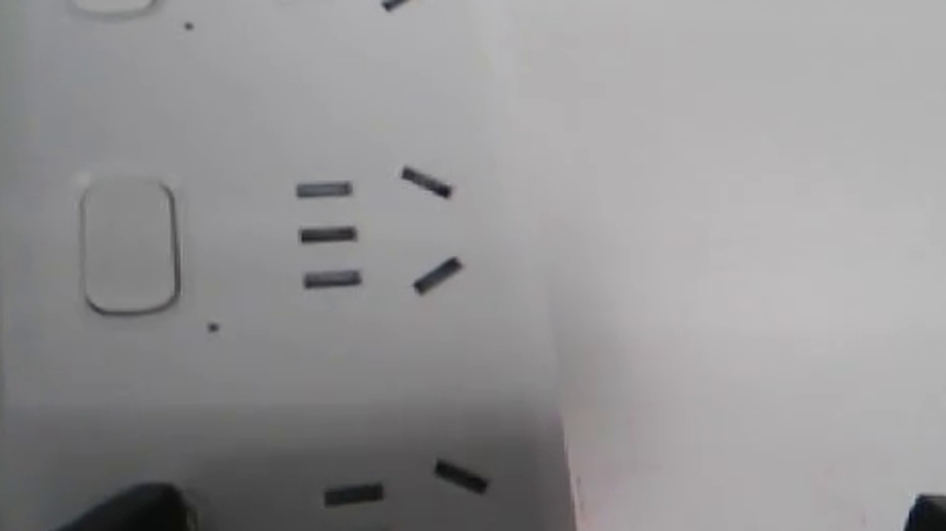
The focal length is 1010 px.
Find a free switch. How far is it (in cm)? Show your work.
Position in the image: (128, 249)
Endpoints: (130, 179), (130, 314)
Apparent size = 314 - 179 = 135 px
True size: about 1.7 cm
Depth = focal length * true size / apparent size = 1010 * 1.7 / 135 = 12.7 cm
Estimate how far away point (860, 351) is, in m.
0.176
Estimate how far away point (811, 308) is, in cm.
17.5
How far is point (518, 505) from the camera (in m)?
0.128
